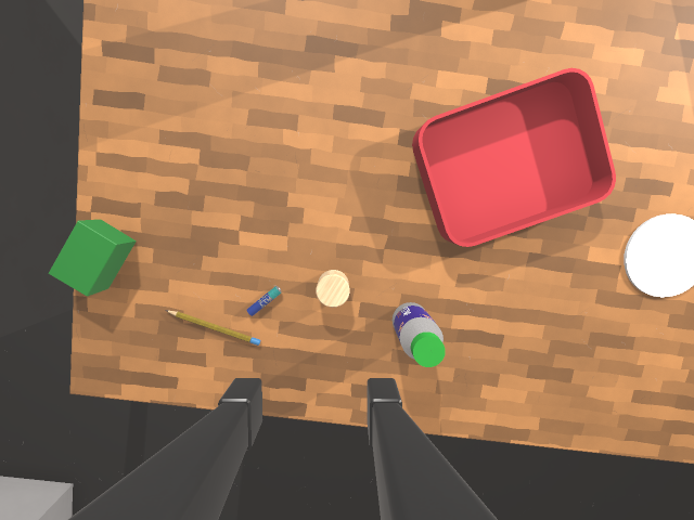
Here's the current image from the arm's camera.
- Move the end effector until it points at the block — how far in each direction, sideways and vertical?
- Slide 25.4 centimeters left and 2.1 centimeters up.
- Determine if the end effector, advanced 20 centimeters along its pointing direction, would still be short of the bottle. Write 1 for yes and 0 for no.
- 1
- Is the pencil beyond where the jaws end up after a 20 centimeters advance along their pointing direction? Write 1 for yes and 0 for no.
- 1
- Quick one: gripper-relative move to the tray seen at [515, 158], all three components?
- Looks like 19.8 centimeters right, 12.7 centimeters up and 32.6 centimeters forward.
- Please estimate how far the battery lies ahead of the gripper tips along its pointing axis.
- Estimated 32.2 centimeters.
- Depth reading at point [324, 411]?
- 48.2 centimeters, roughly.
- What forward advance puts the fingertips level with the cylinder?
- 29.9 centimeters ahead.
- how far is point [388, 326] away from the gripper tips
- 34.7 centimeters away.
